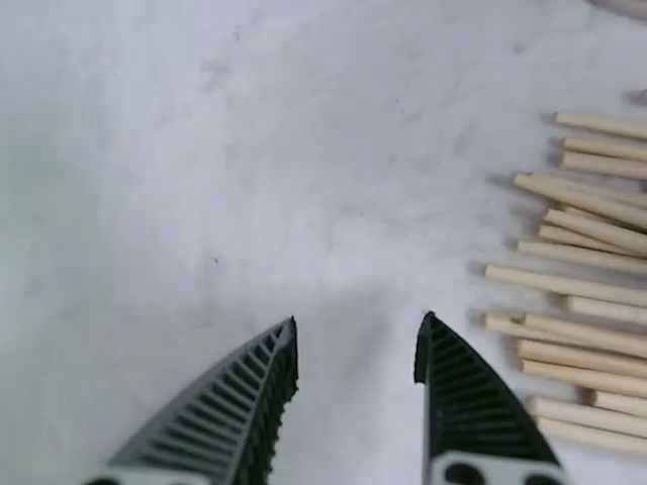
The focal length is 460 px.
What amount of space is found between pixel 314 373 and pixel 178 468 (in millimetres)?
64

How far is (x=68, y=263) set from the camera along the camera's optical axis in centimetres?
14.1

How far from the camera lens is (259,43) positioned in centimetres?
15.0

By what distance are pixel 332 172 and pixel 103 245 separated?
74 millimetres

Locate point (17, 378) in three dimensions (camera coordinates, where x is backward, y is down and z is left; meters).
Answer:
(-0.137, 0.042, 0.088)

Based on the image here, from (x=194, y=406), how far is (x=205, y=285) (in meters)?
0.055

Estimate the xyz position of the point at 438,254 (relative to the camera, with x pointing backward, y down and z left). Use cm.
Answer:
(-14.0, 0.5, -3.8)

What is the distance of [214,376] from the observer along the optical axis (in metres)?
0.097

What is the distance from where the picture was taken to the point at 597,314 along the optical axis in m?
0.125

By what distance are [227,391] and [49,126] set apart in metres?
0.109

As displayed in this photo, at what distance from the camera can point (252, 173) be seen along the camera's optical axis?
0.144 meters

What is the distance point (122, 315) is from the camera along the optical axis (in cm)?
13.9

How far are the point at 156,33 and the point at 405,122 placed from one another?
86 mm

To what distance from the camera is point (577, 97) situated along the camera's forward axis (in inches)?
5.69

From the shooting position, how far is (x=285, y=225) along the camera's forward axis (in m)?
0.142

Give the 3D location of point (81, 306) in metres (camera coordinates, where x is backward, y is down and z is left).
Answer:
(-0.140, 0.021, 0.070)

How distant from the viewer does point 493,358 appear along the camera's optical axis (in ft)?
0.443

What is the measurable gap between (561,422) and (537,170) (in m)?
0.073
